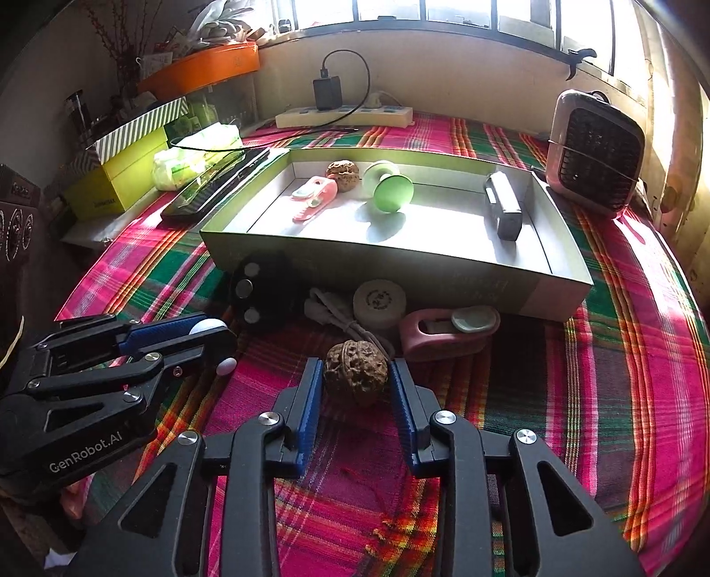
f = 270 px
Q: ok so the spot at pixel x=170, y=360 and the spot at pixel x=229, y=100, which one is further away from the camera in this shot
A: spot at pixel x=229, y=100
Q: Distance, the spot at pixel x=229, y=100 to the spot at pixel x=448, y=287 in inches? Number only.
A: 23.8
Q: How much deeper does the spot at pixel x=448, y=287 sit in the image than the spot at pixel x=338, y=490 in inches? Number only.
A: 1.6
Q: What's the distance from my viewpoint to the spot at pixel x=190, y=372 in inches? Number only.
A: 4.2
